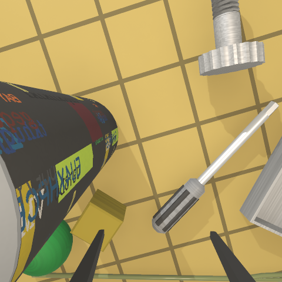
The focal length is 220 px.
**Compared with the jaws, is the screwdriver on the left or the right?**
right

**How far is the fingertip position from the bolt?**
124 millimetres

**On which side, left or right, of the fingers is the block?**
left

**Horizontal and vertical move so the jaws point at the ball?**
left 67 millimetres and down 18 millimetres

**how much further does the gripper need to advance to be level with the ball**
7 millimetres

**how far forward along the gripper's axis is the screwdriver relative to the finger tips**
28 millimetres

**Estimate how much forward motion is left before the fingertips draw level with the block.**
16 millimetres

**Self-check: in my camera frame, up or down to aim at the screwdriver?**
up

